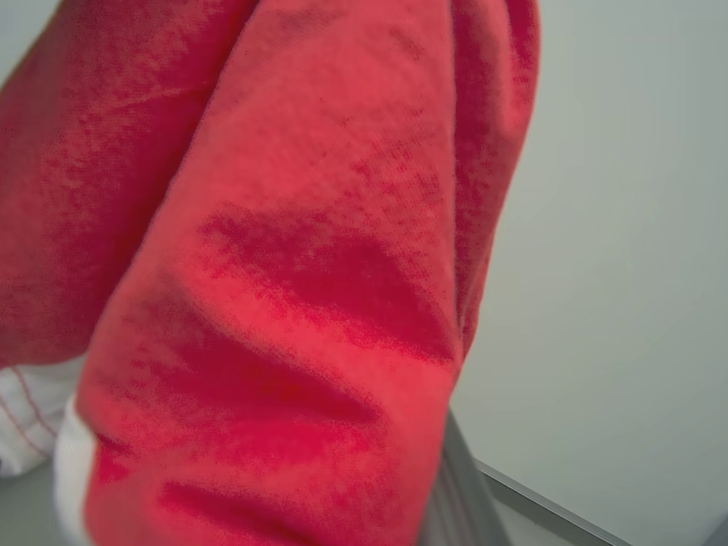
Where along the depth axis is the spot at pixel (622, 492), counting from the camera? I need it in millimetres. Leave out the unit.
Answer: 620
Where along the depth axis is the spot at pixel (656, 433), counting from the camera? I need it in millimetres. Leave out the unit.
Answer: 583
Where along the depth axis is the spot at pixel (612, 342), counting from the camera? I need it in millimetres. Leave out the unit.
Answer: 595
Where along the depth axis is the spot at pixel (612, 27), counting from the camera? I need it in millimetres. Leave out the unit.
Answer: 514
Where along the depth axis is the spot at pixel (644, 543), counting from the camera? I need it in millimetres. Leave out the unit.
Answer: 615
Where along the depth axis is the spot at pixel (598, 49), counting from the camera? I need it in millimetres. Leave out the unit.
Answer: 529
